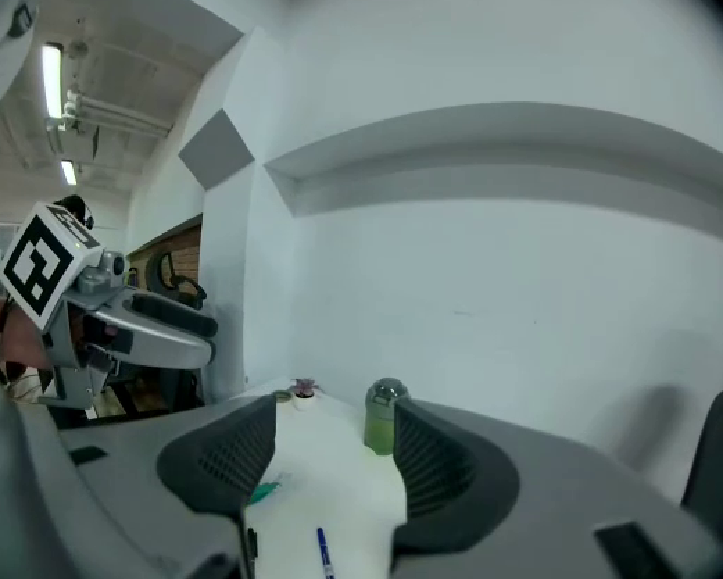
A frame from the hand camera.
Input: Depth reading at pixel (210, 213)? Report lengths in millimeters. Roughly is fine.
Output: About 708 millimetres
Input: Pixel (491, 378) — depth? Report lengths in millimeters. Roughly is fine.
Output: About 454 millimetres
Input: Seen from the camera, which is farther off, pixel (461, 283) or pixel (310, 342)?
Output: Pixel (310, 342)
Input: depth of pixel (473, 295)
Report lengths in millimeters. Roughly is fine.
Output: About 480 millimetres
